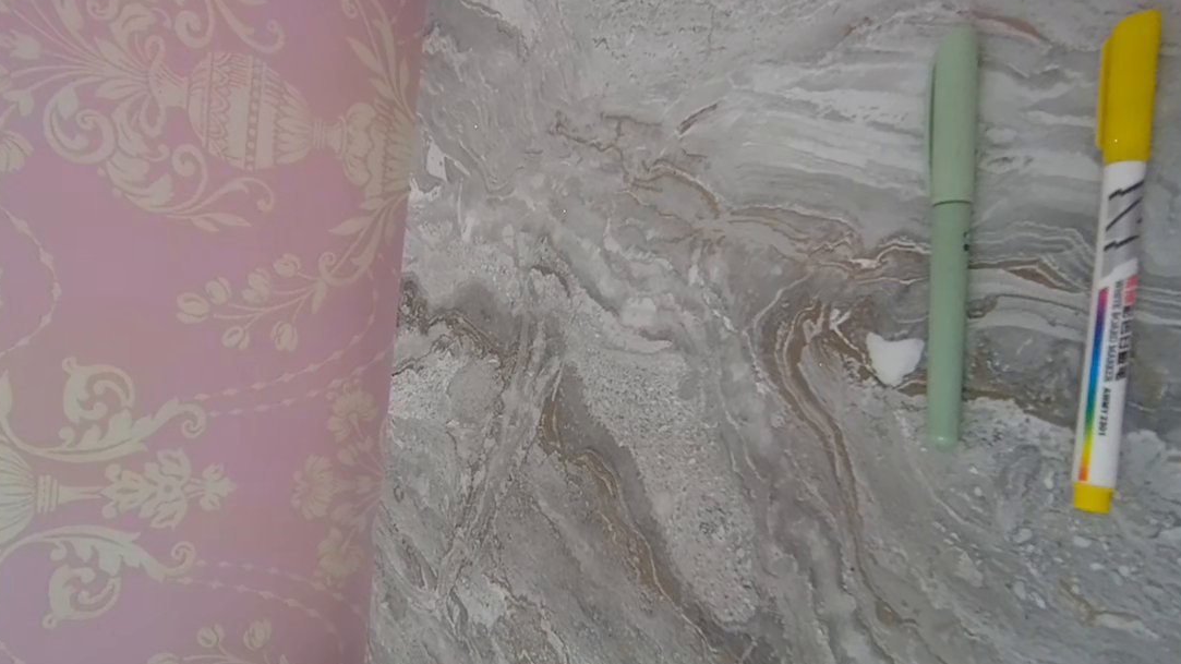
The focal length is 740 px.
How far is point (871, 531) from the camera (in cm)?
28.4
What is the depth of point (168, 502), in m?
0.559
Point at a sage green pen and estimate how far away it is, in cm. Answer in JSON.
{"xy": [950, 112], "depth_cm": 26.0}
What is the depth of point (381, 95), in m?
0.632
